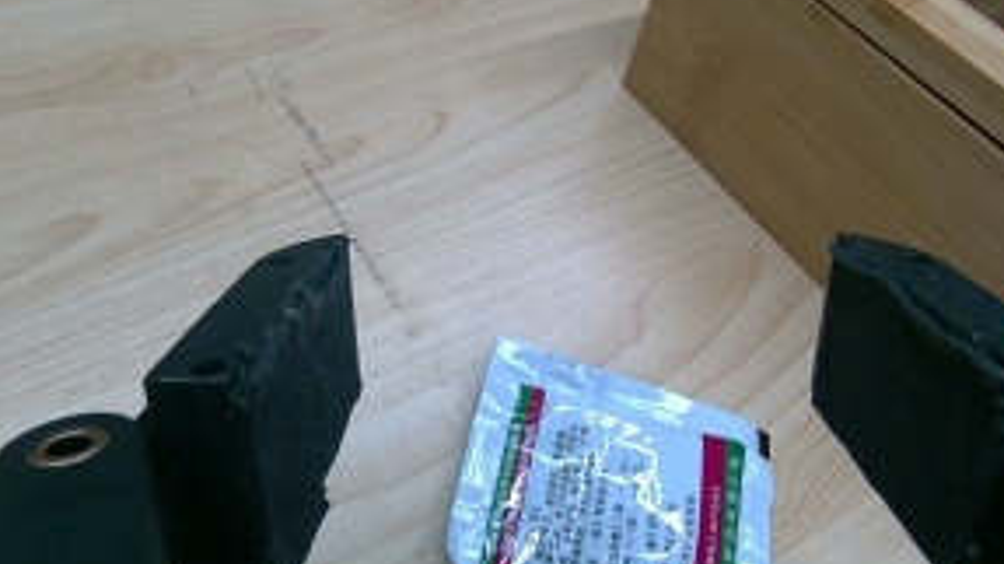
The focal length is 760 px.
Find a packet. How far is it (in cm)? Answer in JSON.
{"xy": [606, 530], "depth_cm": 17.7}
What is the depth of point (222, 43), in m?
0.264
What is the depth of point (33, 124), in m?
0.227
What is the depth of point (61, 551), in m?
0.058
